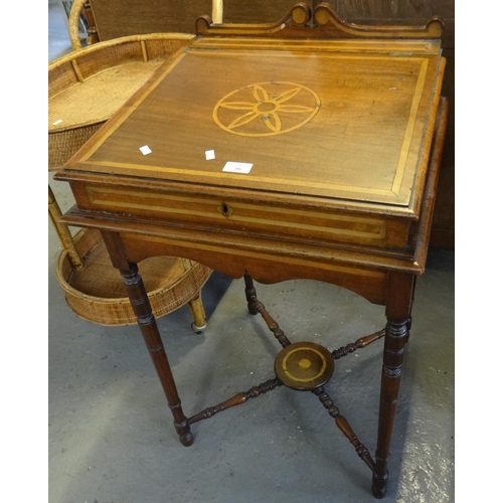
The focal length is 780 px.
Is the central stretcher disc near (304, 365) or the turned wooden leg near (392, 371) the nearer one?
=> The turned wooden leg is closest.
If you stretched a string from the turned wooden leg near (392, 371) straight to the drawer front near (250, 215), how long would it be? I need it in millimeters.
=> 359 mm or so.
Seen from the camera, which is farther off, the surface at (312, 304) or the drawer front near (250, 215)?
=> Probably the surface at (312, 304).
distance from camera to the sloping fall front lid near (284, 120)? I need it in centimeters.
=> 126.6 cm, roughly.
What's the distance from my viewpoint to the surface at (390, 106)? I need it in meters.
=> That's 1.250 m.
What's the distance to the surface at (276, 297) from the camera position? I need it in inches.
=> Roughly 81.0 in.
